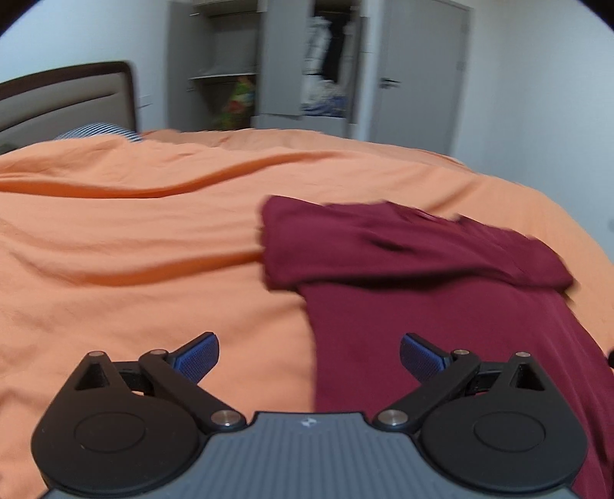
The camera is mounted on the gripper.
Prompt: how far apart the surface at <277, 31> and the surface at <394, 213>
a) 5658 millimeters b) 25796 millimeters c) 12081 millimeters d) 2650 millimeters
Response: d

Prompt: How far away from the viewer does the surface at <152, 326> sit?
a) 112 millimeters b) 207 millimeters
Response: b

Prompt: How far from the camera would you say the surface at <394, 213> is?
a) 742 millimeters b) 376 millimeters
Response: b

